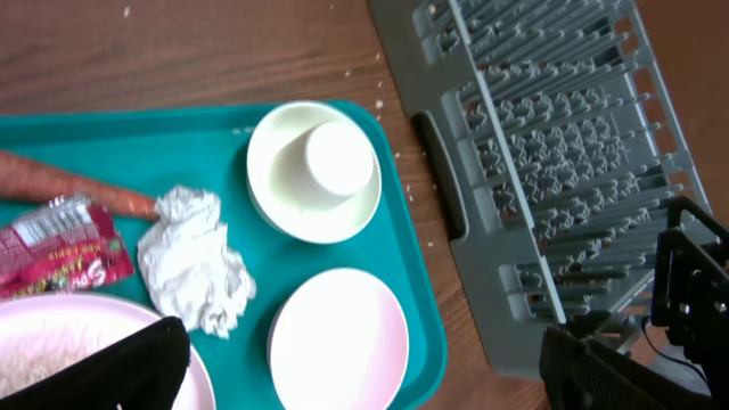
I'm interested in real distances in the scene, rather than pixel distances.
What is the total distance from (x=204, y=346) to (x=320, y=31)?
0.328 m

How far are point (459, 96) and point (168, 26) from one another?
28.1 cm

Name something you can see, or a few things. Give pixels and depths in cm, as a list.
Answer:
- pink-white plate [68,349]: 23.2 cm
- white napkin ball [195,264]: 25.9 cm
- small white cup [336,154]: 27.3 cm
- red snack wrapper [57,246]: 22.7 cm
- orange carrot stick [68,187]: 23.4 cm

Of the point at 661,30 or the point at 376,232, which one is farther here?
the point at 661,30

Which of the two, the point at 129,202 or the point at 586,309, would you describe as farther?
the point at 586,309

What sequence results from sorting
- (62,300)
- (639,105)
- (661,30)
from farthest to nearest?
(661,30), (639,105), (62,300)

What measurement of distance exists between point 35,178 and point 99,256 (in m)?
0.060

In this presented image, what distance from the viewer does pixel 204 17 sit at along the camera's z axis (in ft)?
1.098

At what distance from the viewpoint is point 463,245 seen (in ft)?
1.377

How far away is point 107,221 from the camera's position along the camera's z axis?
23.3 centimetres

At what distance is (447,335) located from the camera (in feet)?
1.331

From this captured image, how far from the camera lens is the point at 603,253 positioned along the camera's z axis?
50.2cm

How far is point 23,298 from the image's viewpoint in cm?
21.2

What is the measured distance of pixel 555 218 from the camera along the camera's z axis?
52.2 cm

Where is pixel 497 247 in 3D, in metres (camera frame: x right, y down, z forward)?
(0.138, 0.044, 0.388)

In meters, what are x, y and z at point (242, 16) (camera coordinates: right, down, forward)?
(-0.119, -0.183, 0.355)

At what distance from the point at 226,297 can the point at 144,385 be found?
0.187 metres

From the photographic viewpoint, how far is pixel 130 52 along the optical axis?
0.972ft
